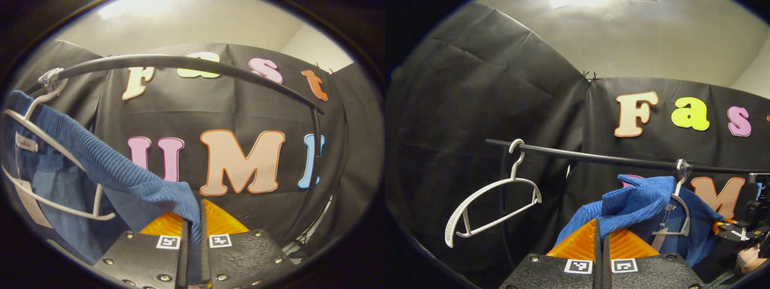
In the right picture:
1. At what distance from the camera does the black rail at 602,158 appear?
Roughly 26.8 cm.
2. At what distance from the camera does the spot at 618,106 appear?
Roughly 88.9 cm.
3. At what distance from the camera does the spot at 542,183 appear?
Roughly 73.0 cm.
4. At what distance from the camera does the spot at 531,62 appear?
Roughly 60.4 cm.
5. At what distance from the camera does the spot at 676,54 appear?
Roughly 80.1 cm.
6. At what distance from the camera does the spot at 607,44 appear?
Roughly 96.5 cm.
